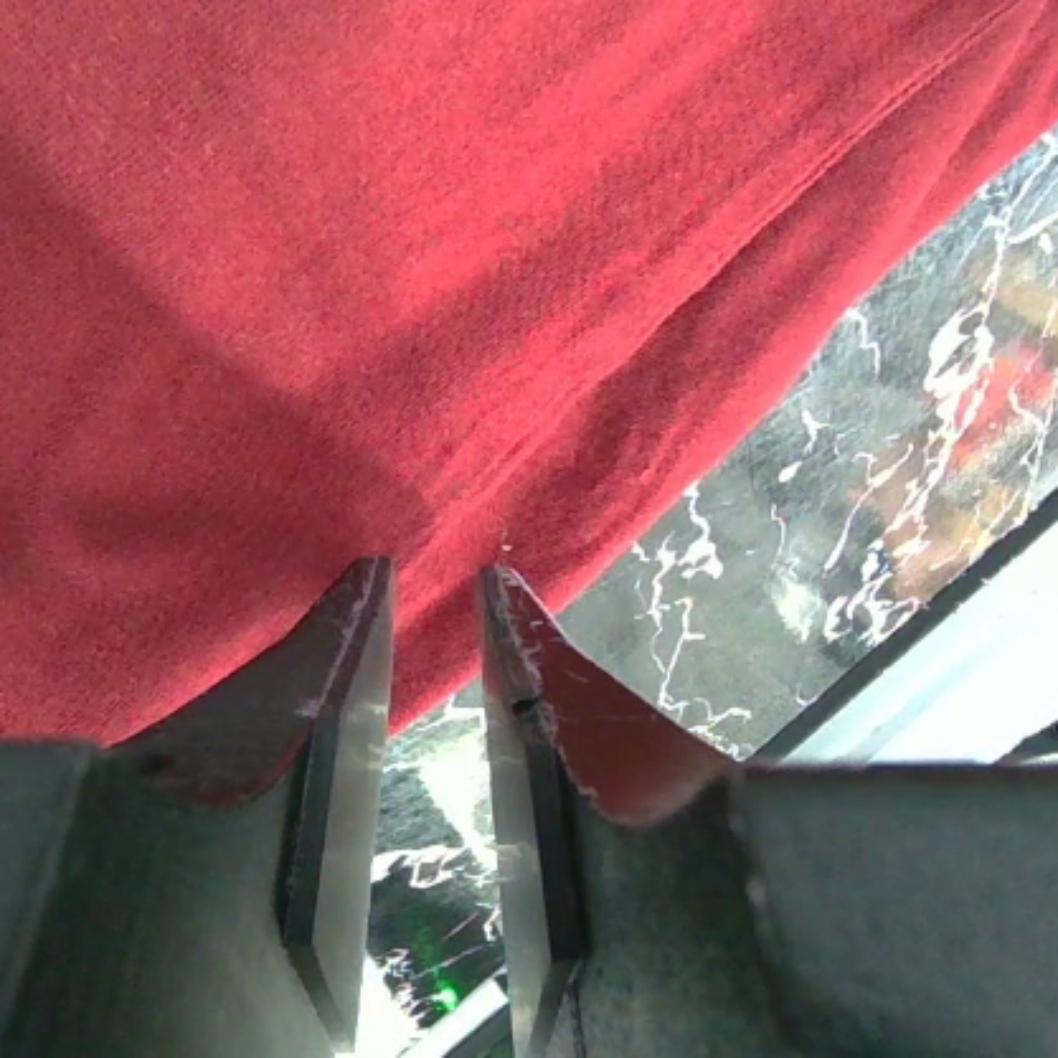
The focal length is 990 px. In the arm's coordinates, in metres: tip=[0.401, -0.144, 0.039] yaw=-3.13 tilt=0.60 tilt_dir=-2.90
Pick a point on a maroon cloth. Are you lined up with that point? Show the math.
Maroon cloth: at (150, 232)
Where the gripper would land if it went straight down: (376, 519)
Error right in the picture: about -0.025 m
Error up in the picture: about 0.059 m
Picture right, in the arm's axes = (cos(yaw), sin(yaw)) = (cos(-3.13), sin(-3.13)) = (-1.000, -0.012)
Picture up, in the arm's axes = (-sin(yaw), cos(yaw)) = (0.012, -1.000)
Move = error right * picture right + error up * picture up = -0.025 * (-1.000, -0.012) + 0.059 * (0.012, -1.000) = (0.026, -0.059) m
New position = tip + move = (0.401, -0.144) + (0.026, -0.059) = (0.427, -0.203) m
Length of the move = sqrt(0.026^2 + (-0.059)^2) = 0.064 m
Lined up (within 0.02 m)? 0.064 >= 0.02, so no
